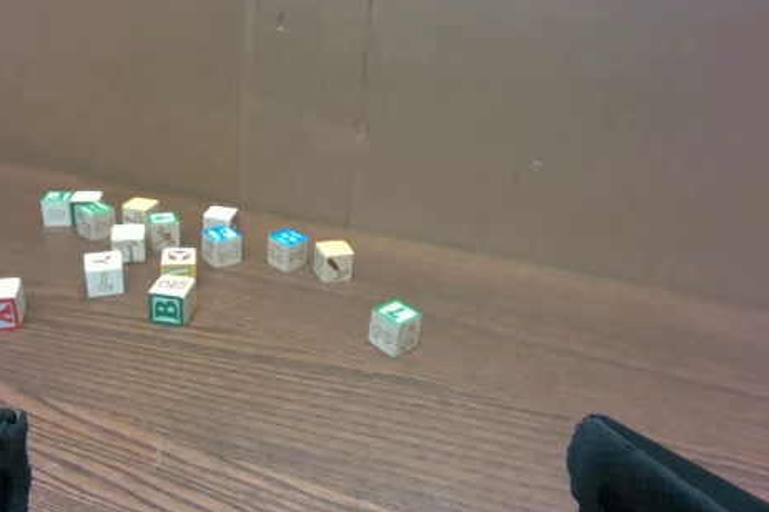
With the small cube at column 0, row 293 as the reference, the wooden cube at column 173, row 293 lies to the right in the picture.
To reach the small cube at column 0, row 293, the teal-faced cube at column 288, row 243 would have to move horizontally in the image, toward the left.
